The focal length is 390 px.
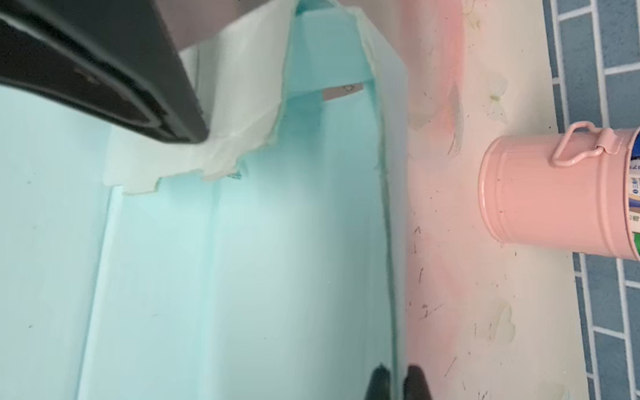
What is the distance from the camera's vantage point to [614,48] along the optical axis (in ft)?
1.152

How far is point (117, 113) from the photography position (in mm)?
103

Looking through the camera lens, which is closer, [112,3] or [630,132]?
[112,3]

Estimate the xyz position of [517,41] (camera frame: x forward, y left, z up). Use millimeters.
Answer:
(363, -201, 150)

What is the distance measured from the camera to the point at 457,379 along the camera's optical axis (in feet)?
1.056

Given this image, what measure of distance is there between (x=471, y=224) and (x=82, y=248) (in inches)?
10.59

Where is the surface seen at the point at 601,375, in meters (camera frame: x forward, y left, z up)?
(0.457, -0.349, -0.204)

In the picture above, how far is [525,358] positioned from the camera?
0.382m

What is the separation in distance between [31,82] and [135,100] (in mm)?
18

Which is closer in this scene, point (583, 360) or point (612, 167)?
point (612, 167)

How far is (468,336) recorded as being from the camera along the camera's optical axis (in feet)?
1.077

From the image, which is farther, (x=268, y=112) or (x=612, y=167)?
(x=612, y=167)

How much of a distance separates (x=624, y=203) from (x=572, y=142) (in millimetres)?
57

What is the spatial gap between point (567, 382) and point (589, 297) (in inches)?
3.77

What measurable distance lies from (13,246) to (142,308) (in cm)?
4.6

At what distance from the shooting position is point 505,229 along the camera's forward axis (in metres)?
0.323

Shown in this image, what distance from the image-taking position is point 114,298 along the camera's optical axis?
0.172m

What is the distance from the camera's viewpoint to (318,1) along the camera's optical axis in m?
0.102

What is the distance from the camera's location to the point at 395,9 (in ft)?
0.891

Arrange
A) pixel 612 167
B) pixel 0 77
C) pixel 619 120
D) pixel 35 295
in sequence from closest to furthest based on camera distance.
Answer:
pixel 0 77
pixel 35 295
pixel 612 167
pixel 619 120

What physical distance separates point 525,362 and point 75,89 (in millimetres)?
423

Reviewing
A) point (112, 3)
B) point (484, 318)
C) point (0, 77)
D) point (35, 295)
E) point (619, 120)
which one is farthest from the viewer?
point (619, 120)

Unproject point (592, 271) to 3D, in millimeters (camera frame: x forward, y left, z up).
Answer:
(433, -325, -81)
